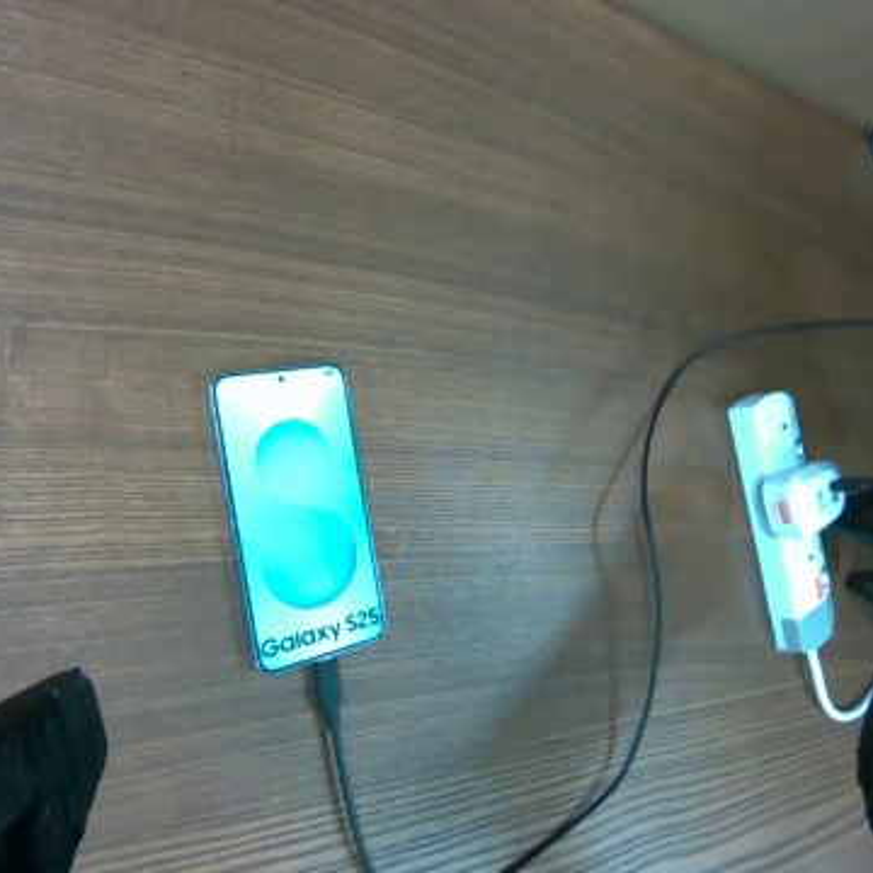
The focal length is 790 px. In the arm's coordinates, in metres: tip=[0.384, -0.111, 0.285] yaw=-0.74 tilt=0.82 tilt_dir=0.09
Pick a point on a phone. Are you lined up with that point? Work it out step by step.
Phone: at (289, 459)
Going straight down, the gripper lands at: (87, 579)
Offset right in the image ~ 0.085 m
Offset up in the image ~ 0.056 m
Image right, in the arm's axes = (cos(yaw), sin(yaw)) = (cos(-0.74), sin(-0.74)) = (0.738, -0.674)
Image up, in the arm's axes = (-sin(yaw), cos(yaw)) = (0.674, 0.738)
Move = offset right * image right + offset up * image up = 0.085 * (0.738, -0.674) + 0.056 * (0.674, 0.738) = (0.100, -0.016) m
Target = tip + move = (0.384, -0.111) + (0.100, -0.016) = (0.484, -0.127) m
Length of the move = sqrt(0.100**2 + (-0.016)**2) = 0.101 m
Lined up (within 0.02 m)? 0.101 >= 0.02, so no
